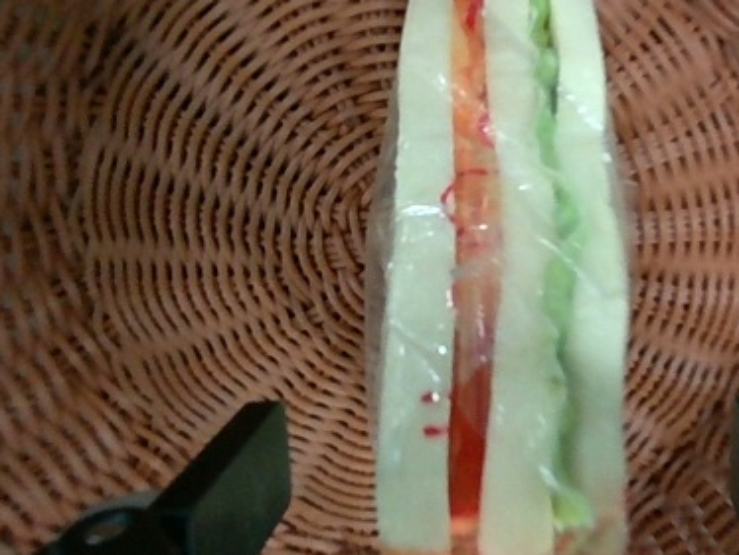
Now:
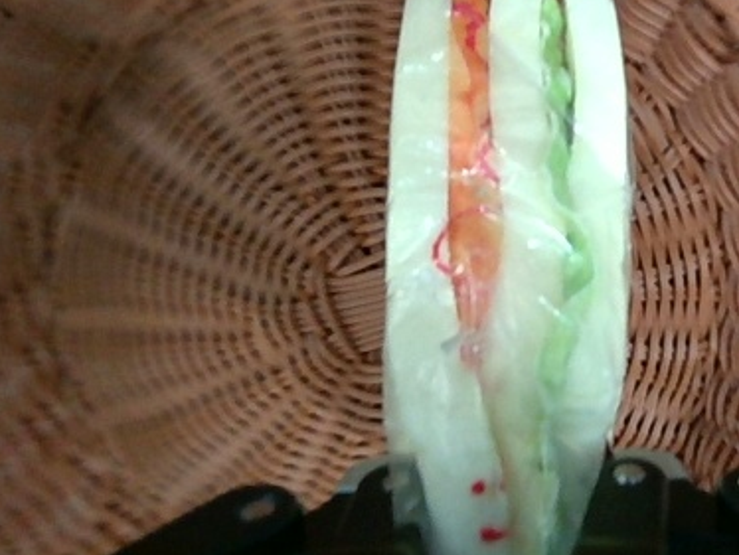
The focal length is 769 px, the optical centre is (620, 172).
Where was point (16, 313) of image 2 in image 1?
[44, 242]
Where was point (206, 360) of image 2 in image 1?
[235, 295]
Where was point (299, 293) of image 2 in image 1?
[330, 227]
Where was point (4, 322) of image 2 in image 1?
[32, 252]
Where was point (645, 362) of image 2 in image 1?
[687, 306]
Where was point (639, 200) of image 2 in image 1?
[684, 136]
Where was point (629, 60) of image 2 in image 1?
out of view
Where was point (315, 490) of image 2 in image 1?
[346, 431]
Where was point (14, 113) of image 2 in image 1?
[38, 33]
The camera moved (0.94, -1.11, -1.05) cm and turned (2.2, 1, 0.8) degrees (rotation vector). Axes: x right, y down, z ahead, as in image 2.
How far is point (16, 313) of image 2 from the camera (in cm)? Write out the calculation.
Match in image 1: (44, 242)
Lens distortion: small
Corrected for the turn = (44, 242) rotated by (-2.2, -1, -0.8) degrees = (21, 281)
Parallax in y = 281 - 313 = -32 px
Pixels from centre = 281 - 172 = 109 px
Depth = (focal length * move down - pixels from centre * move ahead) / parallax = (769 * (-1.11) - 109 * (-1.05)) / (-32) = (-853.59 - (-114.45)) / (-32) = -739.14 / (-32) = 23.1 cm
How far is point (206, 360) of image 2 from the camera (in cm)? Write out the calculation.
Match in image 1: (235, 295)
Lens distortion: small
Corrected for the turn = (235, 295) rotated by (-2.2, -1, -0.8) degrees = (217, 332)
Parallax in y = 332 - 360 = -28 px
Pixels from centre = 332 - 172 = 160 px
Depth = (focal length * move down - pixels from centre * move ahead) / parallax = (769 * (-1.11) - 160 * (-1.05)) / (-28) = (-853.59 - (-168)) / (-28) = -685.59 / (-28) = 24.5 cm
